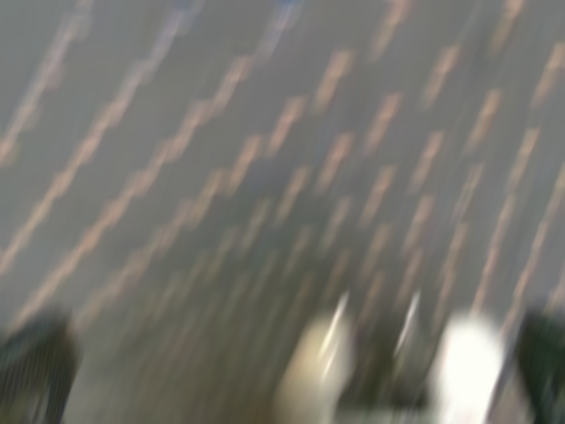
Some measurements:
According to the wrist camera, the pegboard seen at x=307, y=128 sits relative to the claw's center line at 28 millimeters up.
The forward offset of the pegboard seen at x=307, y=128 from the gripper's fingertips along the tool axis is 51 millimeters.
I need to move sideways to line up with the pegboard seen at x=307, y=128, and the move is 3 millimeters to the right.
